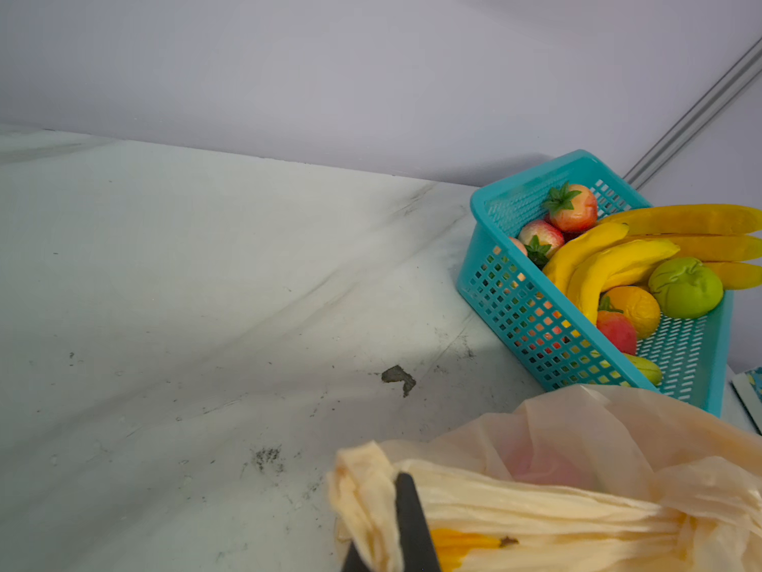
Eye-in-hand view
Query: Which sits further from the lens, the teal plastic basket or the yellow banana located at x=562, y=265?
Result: The yellow banana.
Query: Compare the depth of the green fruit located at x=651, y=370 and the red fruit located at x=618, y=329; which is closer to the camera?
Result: The green fruit.
